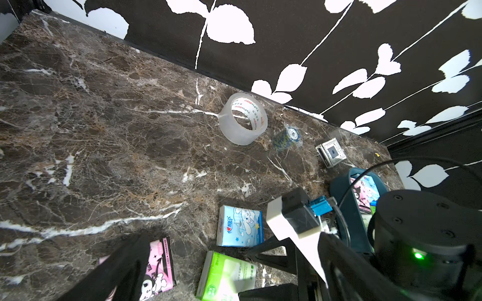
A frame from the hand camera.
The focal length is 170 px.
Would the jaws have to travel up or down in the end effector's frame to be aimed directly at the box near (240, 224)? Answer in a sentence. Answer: Move the gripper down.
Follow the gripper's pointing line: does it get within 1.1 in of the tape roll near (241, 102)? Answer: Yes.
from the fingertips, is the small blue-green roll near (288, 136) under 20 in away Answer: Yes.
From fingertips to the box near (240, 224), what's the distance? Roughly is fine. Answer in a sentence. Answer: It measures 7 in.
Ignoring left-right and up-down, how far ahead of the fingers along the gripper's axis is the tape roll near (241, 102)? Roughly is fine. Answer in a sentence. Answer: That'd be 13 in.
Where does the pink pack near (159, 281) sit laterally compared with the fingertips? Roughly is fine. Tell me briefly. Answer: From here, 3 in to the left.
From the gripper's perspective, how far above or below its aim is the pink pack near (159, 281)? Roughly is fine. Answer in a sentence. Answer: It's 5 in down.
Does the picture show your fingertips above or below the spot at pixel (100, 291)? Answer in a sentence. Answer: In the picture, the fingertips are above the spot at pixel (100, 291).
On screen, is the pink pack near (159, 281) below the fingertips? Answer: Yes.
